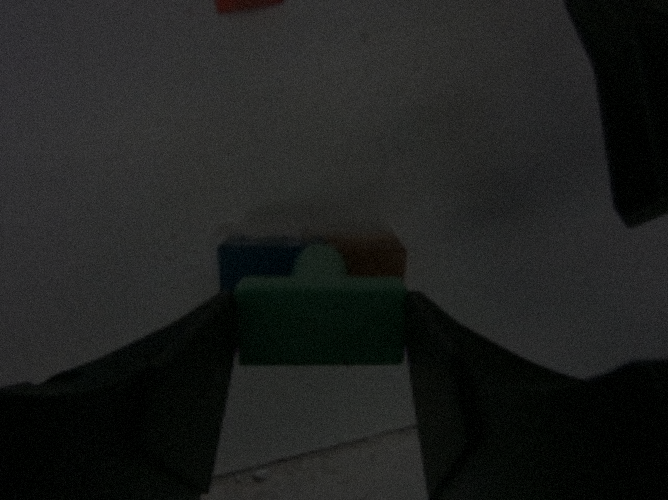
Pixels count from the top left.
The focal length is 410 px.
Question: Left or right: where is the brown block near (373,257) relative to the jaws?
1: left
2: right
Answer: 2

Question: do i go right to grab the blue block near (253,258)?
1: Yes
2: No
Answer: 2

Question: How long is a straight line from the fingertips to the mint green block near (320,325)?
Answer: 0.9 cm

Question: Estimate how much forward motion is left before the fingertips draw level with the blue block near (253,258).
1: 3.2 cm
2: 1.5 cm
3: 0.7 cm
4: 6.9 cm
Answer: 4

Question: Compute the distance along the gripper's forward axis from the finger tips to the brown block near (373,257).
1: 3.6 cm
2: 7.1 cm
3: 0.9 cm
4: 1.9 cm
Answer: 2

